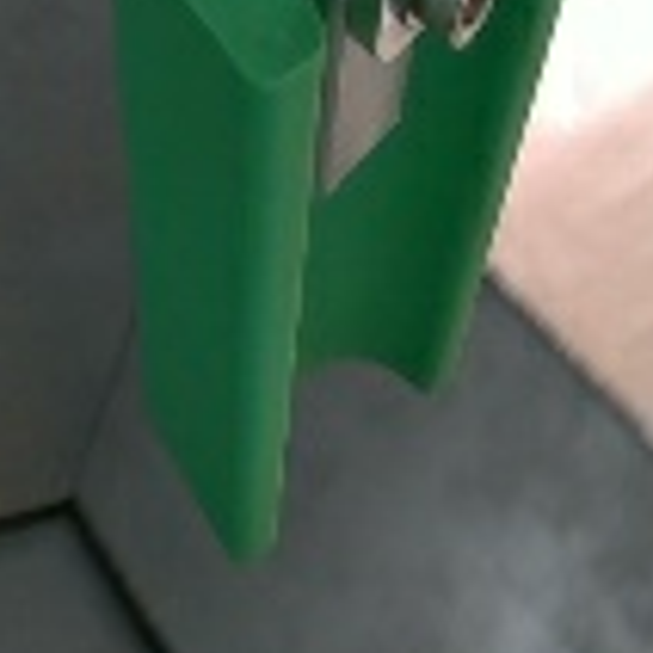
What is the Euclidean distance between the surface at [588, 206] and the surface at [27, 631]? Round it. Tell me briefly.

Somewhere around 32 cm.

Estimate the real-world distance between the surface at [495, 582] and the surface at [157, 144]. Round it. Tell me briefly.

About 31 cm, straight-line.

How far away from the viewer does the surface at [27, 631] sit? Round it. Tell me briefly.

Estimated at 37 cm.

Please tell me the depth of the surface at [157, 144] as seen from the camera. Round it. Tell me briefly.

13 cm from the camera.

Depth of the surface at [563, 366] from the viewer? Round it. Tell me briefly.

Roughly 45 cm from the viewpoint.

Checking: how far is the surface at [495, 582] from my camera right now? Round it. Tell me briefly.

Looks like 41 cm.

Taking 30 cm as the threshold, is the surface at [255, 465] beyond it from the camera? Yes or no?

no

